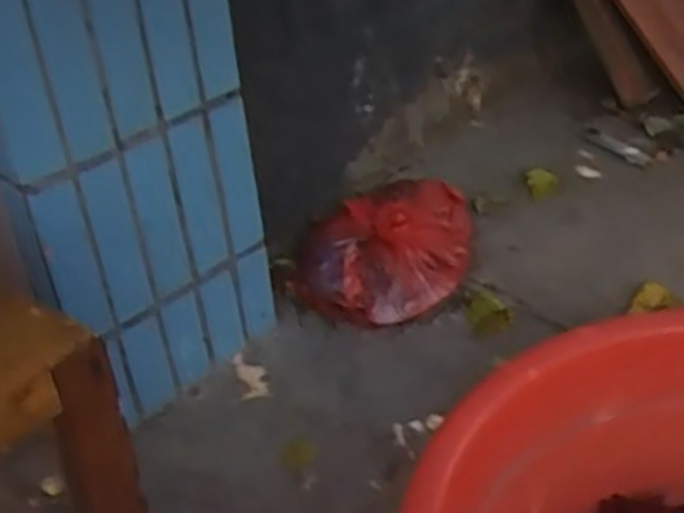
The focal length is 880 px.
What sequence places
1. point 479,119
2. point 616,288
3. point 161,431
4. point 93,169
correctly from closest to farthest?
point 93,169 < point 161,431 < point 616,288 < point 479,119

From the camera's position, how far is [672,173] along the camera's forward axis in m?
1.305

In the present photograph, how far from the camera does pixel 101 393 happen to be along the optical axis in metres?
0.603

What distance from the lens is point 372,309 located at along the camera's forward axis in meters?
1.144

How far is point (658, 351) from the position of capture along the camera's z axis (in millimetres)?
829

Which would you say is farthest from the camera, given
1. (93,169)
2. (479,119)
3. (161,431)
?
(479,119)

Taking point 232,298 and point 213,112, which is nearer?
point 213,112

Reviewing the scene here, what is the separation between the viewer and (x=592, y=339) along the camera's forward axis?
0.836 meters

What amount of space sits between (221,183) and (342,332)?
0.255 m

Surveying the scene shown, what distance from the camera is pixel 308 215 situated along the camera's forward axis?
1.202 metres

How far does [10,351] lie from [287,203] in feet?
2.124

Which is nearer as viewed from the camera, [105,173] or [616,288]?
[105,173]

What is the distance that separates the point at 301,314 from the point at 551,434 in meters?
0.427

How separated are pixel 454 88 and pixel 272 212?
1.295 feet

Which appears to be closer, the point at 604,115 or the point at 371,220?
the point at 371,220

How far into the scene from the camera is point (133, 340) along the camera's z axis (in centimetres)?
102.1

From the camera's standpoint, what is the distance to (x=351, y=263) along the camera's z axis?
1146 mm

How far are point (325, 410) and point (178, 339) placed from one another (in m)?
0.197

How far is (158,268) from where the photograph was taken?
3.403 ft

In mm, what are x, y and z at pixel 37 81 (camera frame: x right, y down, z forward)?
(-311, -179, 919)

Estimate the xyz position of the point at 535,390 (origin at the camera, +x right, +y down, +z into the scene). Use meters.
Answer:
(0.176, 0.122, 0.800)

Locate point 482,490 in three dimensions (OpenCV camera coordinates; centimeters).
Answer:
(12.1, 20.1, 75.4)

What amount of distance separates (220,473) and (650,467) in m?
0.459
